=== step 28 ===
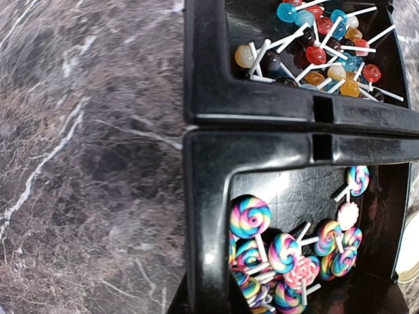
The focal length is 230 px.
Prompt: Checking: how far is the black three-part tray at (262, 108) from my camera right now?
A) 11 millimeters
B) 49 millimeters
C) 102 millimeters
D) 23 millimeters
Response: B

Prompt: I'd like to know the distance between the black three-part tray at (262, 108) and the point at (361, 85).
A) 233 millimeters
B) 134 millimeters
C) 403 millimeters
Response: B

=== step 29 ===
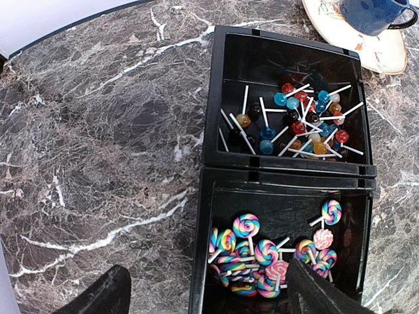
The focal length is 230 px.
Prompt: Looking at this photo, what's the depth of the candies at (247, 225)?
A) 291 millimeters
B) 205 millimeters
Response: B

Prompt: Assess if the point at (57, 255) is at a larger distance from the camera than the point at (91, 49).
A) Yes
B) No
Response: B

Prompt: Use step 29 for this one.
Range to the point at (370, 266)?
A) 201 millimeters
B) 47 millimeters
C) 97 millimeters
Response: A

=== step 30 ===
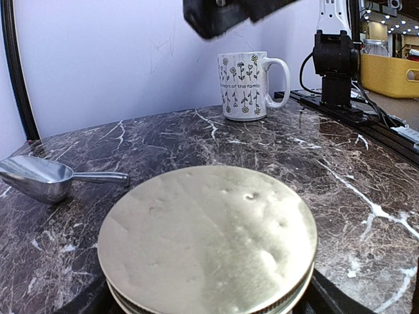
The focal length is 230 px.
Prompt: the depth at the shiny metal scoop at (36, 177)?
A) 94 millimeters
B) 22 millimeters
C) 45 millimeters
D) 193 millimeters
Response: D

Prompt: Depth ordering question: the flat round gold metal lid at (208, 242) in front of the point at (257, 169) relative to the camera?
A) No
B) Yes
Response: B

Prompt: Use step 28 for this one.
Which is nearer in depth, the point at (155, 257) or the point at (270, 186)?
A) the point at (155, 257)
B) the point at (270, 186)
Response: B

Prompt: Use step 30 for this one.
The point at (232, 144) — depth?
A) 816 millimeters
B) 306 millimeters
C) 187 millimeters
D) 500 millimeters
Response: B

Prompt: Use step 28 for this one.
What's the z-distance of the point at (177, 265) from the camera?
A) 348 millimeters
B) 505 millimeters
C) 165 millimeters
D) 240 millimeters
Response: C

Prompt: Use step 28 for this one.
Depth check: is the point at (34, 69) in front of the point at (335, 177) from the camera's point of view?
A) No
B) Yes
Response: A

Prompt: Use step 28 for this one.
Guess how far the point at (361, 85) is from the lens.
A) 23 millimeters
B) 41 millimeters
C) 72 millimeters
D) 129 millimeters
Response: D

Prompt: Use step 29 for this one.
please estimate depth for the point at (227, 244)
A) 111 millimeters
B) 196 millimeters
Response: B

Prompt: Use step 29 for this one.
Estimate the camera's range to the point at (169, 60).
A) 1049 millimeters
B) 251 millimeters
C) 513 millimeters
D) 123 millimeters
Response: B

